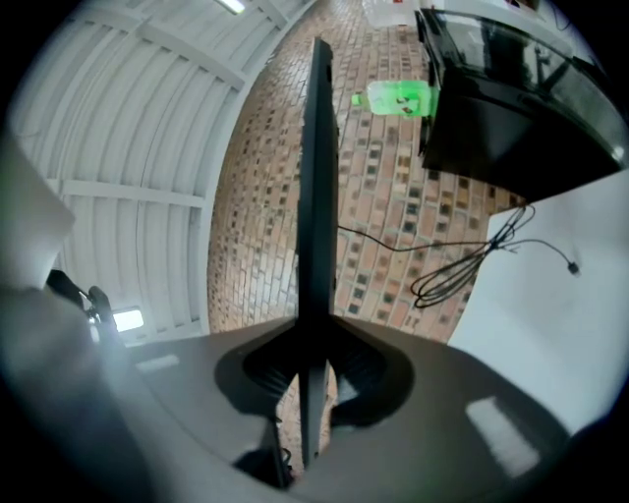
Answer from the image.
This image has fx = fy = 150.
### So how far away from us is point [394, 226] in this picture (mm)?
524 mm from the camera.

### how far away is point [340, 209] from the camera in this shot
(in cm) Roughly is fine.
The camera is 62 cm from point [340, 209].

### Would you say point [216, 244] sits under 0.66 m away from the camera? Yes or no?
No

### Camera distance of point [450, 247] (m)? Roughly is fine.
Point [450, 247] sits about 0.43 m away.

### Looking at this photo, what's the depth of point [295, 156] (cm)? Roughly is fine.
It's 73 cm away.

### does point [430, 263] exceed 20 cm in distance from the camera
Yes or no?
Yes

